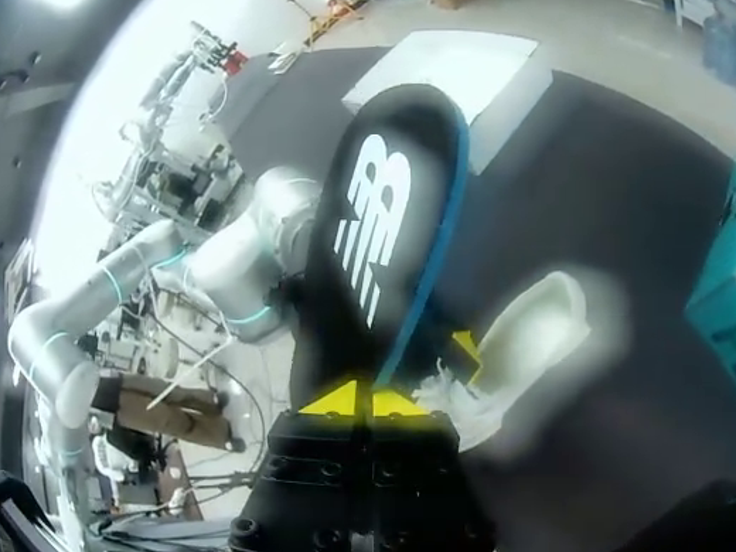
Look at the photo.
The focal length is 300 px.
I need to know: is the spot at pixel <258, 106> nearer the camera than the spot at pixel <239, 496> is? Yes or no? yes
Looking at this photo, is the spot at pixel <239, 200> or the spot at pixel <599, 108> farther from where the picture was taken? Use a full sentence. Between the spot at pixel <599, 108> and the spot at pixel <239, 200>, the one that lies farther from the camera is the spot at pixel <239, 200>.
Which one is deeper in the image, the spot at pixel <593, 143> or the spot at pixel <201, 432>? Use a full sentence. Of the spot at pixel <201, 432> and the spot at pixel <593, 143>, the more remote from the camera is the spot at pixel <201, 432>.
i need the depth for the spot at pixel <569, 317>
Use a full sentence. Measured from the camera, the spot at pixel <569, 317> is 0.25 meters away.
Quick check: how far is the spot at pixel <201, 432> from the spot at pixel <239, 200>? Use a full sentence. Taking depth into account, the spot at pixel <201, 432> and the spot at pixel <239, 200> are 2.26 meters apart.
